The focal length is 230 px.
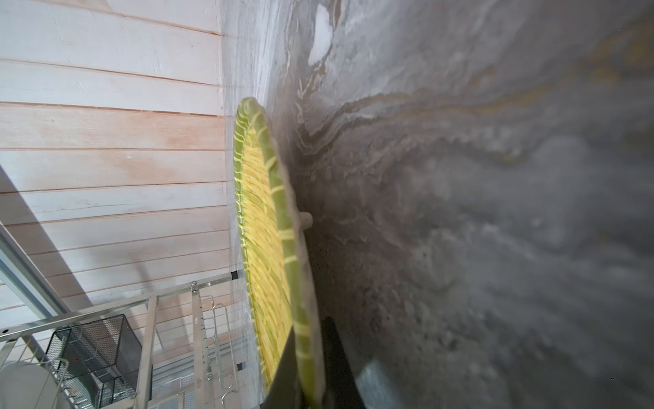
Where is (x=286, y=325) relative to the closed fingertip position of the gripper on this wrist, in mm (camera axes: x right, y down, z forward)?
(-15, 25, 53)

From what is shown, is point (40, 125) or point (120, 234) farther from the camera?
point (120, 234)

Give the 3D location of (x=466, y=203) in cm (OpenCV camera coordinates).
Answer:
(3.5, 0.1, 5.1)

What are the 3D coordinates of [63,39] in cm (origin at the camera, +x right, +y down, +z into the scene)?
(-32.3, -19.8, 29.8)

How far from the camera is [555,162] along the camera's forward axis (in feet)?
0.124

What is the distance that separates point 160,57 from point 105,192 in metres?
0.264

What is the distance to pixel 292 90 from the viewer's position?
0.426 feet

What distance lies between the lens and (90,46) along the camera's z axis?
0.311m

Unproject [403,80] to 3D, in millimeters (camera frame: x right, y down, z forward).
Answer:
(25, -31, 63)

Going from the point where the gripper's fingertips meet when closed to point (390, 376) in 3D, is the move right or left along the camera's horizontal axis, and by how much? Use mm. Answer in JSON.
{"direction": "right", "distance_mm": 29}

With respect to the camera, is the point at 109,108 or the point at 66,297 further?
the point at 66,297

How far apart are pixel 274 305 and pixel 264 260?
33 mm

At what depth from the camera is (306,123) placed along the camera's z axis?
4.63 inches

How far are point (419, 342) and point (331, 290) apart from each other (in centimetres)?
4.9

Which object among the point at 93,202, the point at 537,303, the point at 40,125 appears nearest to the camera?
the point at 537,303

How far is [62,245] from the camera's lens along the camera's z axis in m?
0.462

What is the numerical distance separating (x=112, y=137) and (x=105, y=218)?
176 millimetres

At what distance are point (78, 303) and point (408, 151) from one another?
0.814 meters

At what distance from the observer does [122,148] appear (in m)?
0.399

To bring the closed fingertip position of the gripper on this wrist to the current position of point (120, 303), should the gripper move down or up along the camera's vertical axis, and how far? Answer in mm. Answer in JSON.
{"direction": "down", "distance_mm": 112}

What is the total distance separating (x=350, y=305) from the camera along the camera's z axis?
98 mm

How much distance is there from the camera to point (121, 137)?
0.388m

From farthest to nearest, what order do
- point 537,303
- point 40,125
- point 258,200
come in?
1. point 40,125
2. point 258,200
3. point 537,303

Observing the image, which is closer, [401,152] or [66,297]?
[401,152]

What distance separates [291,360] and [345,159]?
67 mm

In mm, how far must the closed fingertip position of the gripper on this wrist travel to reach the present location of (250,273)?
133

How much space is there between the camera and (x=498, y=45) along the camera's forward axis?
4.3 centimetres
